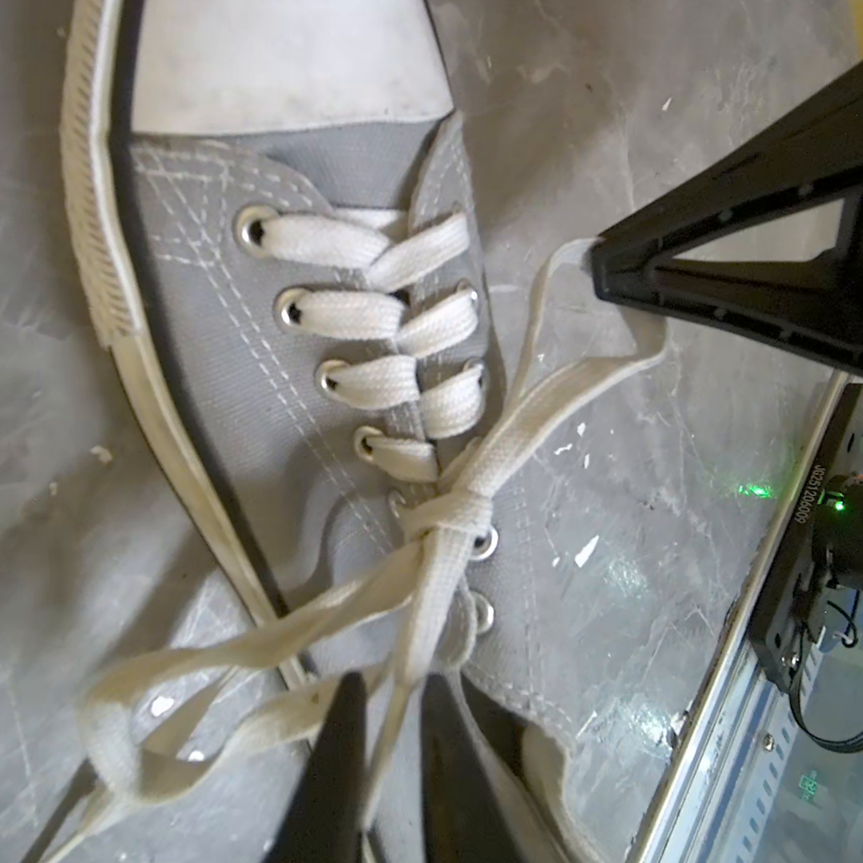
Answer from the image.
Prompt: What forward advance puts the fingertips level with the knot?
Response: about 22 mm

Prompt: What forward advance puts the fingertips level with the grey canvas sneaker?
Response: about 43 mm

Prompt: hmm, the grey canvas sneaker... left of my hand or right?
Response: left

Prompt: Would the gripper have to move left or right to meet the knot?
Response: right

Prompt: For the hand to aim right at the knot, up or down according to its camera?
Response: up

